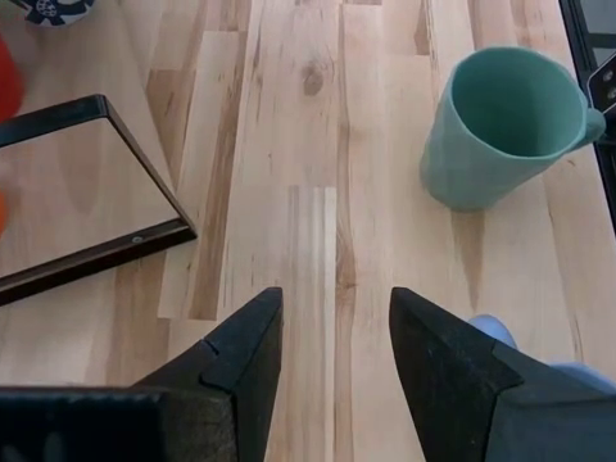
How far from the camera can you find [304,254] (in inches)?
12.88

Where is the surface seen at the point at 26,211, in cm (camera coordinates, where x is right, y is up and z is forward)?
(-19.7, 1.4, 28.6)

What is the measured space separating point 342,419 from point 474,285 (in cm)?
14.1

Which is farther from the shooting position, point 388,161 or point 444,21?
point 444,21

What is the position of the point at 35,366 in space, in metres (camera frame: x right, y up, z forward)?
(-0.195, -0.097, 0.292)

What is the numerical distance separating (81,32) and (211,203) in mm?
181

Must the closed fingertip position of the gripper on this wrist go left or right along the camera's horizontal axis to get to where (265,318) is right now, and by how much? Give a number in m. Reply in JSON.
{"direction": "left", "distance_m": 0.018}

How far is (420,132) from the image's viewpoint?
0.370 metres

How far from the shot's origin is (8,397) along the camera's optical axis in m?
0.034

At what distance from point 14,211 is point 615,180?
474 mm

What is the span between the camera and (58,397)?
0.034 meters

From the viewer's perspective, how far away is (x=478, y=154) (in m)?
0.264

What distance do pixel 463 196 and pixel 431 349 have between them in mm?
262

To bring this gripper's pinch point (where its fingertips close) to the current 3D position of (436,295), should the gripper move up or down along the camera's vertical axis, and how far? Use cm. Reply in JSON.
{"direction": "down", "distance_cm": 3.0}

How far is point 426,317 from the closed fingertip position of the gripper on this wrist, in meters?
0.028

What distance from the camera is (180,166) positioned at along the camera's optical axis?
1.155 ft

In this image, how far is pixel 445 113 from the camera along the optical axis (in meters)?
0.270

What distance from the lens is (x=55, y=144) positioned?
0.306 meters

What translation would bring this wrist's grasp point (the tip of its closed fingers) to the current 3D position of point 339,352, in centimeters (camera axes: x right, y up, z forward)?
(1.4, -6.8, 19.2)

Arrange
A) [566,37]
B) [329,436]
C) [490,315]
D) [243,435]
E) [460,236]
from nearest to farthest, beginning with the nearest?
[243,435], [329,436], [490,315], [460,236], [566,37]

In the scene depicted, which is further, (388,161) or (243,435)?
(388,161)

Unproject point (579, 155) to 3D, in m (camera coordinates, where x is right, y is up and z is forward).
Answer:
(0.239, 0.066, 0.365)

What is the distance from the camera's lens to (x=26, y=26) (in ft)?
1.137

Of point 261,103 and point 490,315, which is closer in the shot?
point 490,315

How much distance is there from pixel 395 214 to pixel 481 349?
0.275 m

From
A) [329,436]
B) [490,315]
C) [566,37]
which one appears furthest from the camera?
[566,37]

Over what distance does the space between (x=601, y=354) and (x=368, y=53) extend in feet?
1.054
